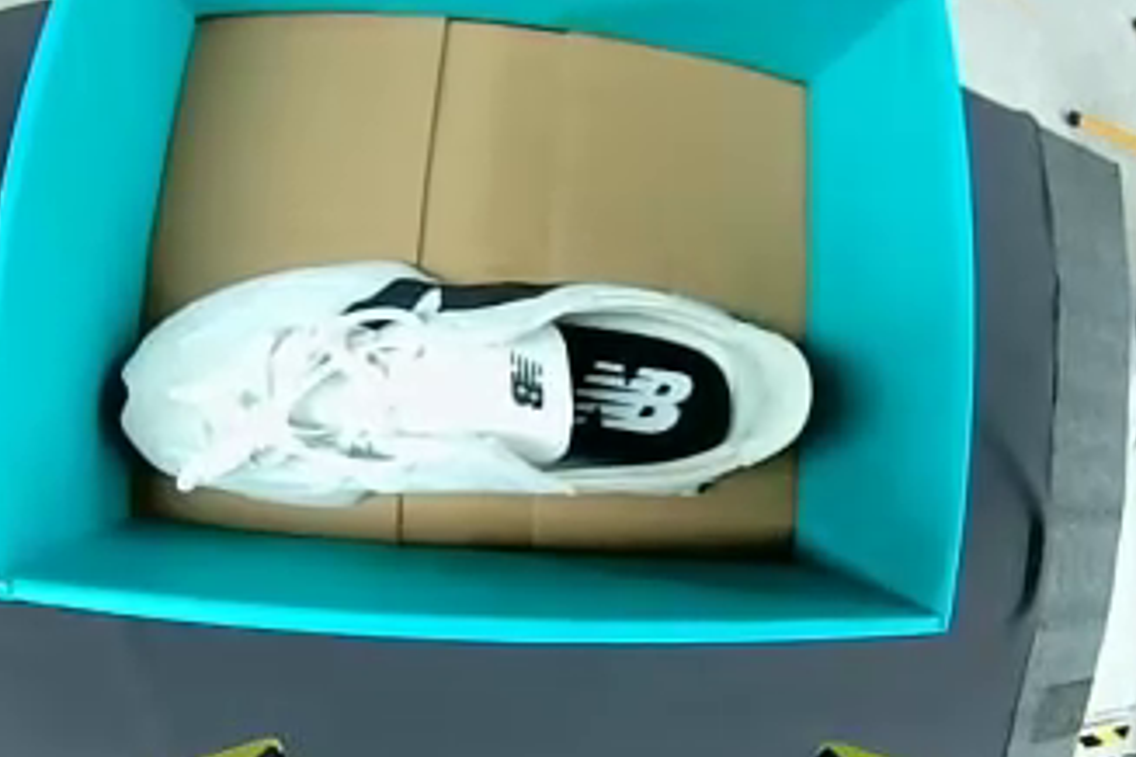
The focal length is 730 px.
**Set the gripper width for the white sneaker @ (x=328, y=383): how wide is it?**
I'd say 0.079m.

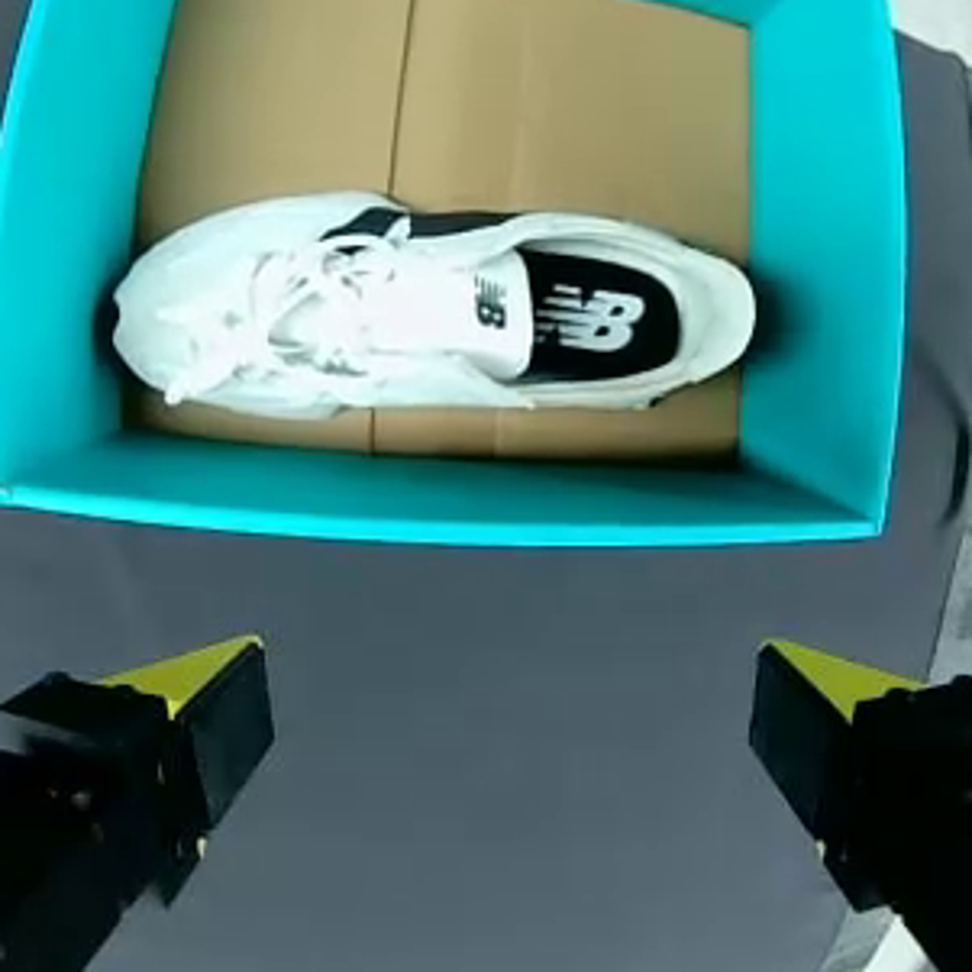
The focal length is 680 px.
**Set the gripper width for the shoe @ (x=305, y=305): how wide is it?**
I'd say 0.079m.

